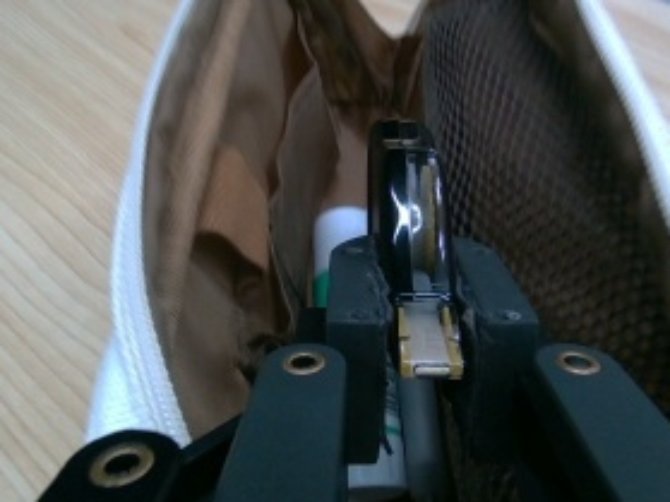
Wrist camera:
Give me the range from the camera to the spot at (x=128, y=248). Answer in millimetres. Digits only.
86
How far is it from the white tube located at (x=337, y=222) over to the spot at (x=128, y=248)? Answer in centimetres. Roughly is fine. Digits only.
11
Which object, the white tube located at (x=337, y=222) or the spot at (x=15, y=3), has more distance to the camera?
spot at (x=15, y=3)
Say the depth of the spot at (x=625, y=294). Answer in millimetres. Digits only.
104
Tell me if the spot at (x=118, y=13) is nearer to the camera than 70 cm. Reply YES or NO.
YES
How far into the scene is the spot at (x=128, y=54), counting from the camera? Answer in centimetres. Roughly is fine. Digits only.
30
